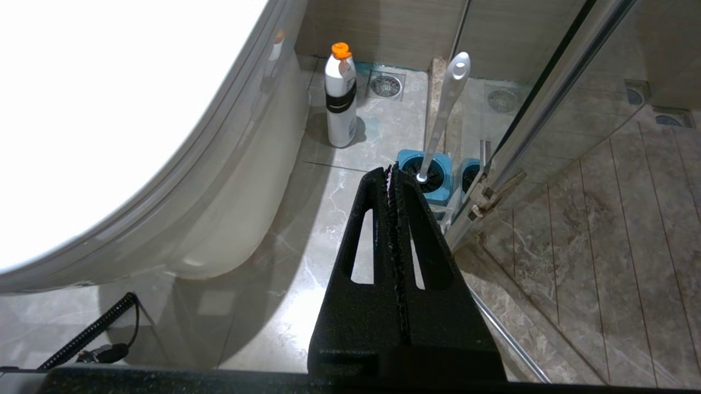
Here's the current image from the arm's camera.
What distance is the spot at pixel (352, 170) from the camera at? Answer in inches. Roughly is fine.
Maybe 32 in.

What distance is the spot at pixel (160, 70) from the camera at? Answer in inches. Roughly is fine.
Maybe 15 in.

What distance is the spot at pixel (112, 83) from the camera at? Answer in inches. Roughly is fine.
Maybe 14 in.

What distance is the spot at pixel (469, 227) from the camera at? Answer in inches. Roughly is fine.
Maybe 20 in.

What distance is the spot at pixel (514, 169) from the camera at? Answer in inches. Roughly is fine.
Maybe 15 in.

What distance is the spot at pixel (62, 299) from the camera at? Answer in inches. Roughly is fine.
Maybe 27 in.

